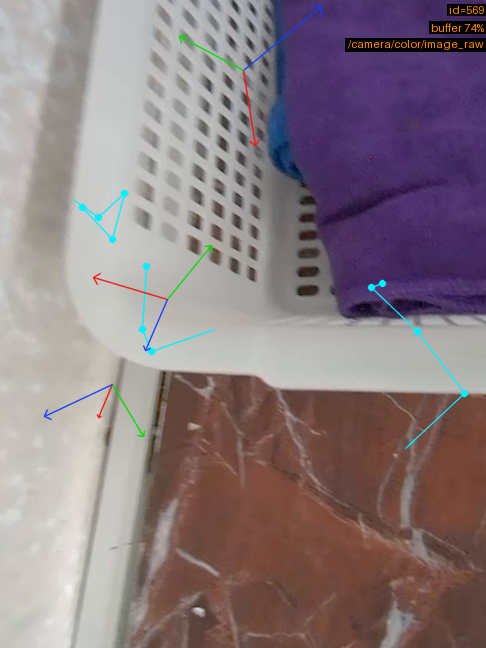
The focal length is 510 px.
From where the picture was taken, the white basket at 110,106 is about 0.176 m away.
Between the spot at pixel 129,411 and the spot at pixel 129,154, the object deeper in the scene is the spot at pixel 129,411.
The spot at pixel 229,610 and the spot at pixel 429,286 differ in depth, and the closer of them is the spot at pixel 429,286.
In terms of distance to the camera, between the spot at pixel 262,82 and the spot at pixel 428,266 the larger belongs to the spot at pixel 262,82.
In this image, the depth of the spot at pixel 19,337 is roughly 0.233 m.
